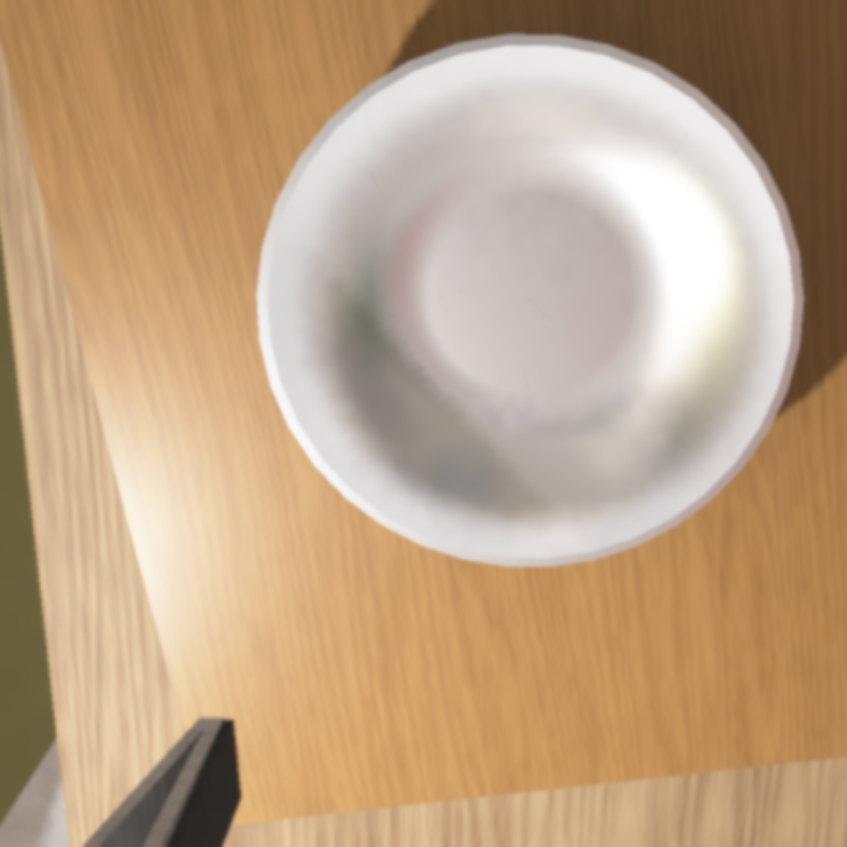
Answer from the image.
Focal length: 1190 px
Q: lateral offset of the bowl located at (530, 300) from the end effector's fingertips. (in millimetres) left: 5
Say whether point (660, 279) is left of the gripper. No.
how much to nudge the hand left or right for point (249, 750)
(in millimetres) left: 111
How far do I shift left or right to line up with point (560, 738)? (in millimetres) right: 7
